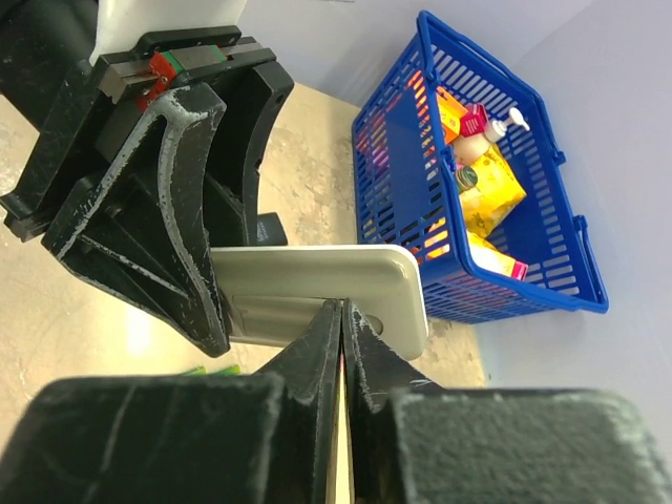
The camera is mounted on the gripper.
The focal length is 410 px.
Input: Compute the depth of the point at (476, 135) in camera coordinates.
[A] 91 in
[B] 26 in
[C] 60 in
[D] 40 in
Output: [B] 26 in
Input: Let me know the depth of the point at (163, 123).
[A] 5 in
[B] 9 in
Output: [A] 5 in
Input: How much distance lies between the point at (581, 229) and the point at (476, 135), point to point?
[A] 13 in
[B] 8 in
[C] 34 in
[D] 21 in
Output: [B] 8 in
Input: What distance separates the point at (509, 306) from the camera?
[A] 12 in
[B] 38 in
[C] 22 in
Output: [C] 22 in
